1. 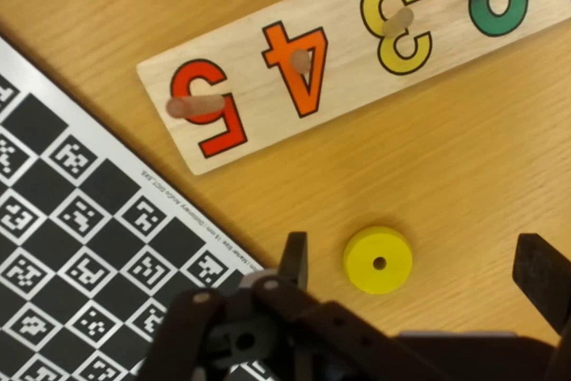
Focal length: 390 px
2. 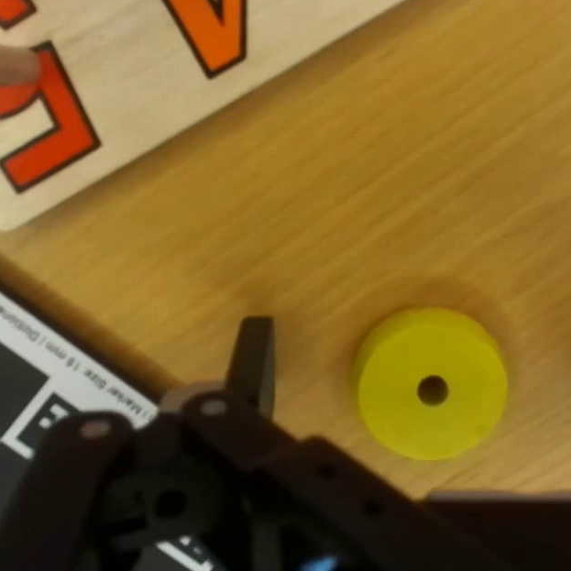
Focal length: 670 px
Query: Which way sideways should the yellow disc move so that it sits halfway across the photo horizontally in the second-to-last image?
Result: Left
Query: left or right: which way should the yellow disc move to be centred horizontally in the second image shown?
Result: Left
